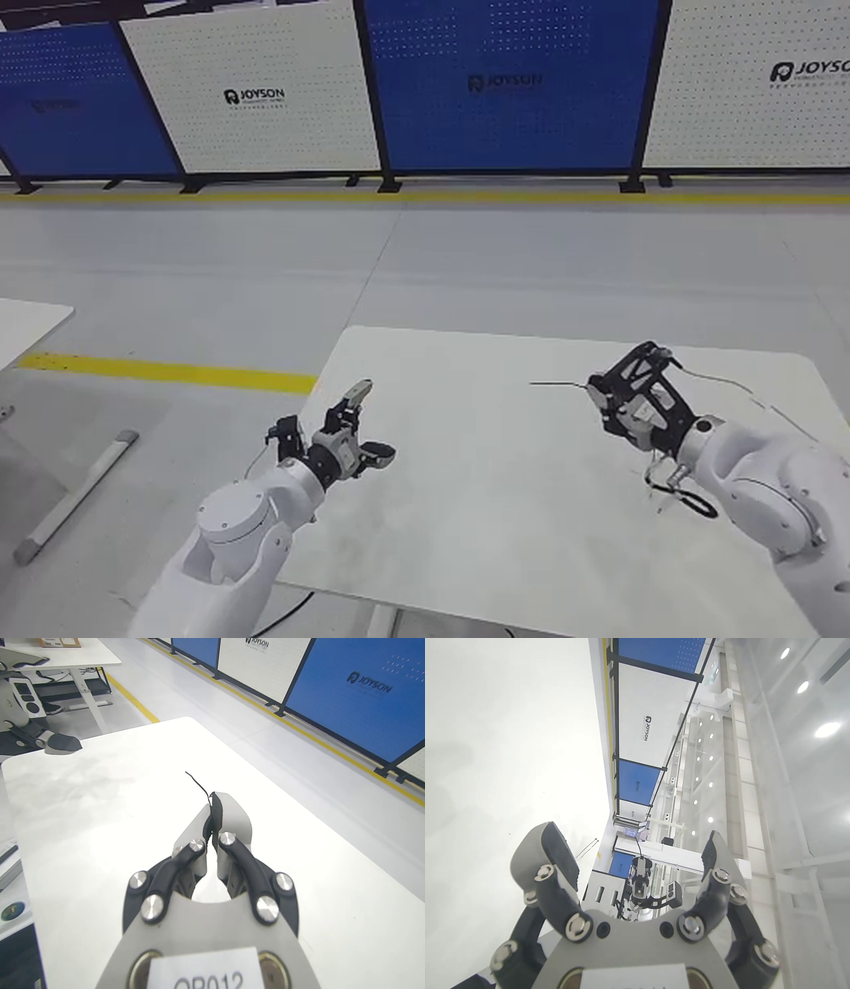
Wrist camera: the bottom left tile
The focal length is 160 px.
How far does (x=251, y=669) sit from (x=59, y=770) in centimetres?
266.3

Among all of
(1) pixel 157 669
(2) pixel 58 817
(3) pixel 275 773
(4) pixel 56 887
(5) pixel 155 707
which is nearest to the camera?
(4) pixel 56 887

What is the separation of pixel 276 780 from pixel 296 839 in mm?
1122

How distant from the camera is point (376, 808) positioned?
4.361 feet

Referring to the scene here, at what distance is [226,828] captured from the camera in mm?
101

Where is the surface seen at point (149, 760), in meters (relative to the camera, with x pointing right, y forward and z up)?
(-0.197, 0.454, 0.137)

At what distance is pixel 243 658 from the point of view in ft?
6.903

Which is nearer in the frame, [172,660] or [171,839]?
[171,839]

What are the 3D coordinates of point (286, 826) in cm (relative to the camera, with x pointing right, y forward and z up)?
(18.6, 38.5, -5.2)

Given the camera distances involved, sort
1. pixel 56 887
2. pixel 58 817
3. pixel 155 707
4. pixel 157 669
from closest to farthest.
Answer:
pixel 56 887, pixel 58 817, pixel 155 707, pixel 157 669

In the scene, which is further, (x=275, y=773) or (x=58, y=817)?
(x=275, y=773)

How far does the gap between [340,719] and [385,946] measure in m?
2.189

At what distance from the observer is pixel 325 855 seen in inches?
13.82

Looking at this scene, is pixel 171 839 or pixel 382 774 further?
pixel 382 774

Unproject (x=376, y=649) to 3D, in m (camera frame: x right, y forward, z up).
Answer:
(1.404, 1.270, 1.359)

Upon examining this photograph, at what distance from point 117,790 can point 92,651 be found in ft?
4.849

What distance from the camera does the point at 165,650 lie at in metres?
2.881

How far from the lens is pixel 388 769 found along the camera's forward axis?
1.577 m

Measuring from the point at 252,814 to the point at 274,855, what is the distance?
0.111 metres

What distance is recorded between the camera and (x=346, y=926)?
0.922ft

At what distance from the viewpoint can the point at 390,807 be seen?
135.0 centimetres

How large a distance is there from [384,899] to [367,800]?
4.952 feet

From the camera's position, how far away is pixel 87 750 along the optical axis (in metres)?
0.440
